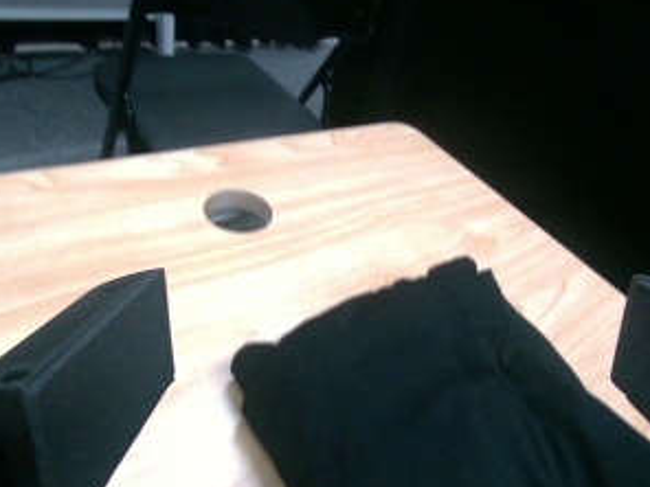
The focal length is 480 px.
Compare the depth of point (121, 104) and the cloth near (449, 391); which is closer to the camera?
cloth near (449, 391)
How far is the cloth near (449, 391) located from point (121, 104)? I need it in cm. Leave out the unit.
74.1
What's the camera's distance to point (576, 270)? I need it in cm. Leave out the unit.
39.2
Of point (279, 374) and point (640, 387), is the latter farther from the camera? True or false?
false
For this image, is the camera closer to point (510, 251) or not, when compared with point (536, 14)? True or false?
true
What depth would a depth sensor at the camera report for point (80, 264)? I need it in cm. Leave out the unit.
28.5
